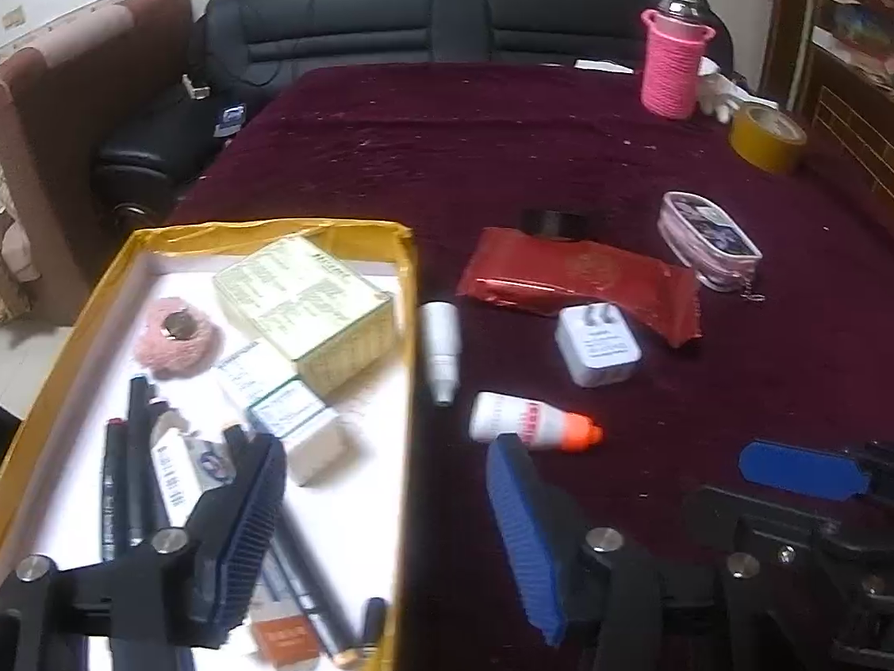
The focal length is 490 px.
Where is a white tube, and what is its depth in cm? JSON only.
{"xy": [441, 351], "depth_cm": 28.4}
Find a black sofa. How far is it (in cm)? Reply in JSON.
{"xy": [389, 21], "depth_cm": 133.6}
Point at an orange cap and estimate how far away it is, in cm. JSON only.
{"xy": [579, 431], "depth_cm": 24.3}
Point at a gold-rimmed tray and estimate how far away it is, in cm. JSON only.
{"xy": [23, 444], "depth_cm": 21.9}
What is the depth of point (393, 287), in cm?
34.5
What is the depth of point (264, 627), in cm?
17.4
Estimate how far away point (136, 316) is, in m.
0.34
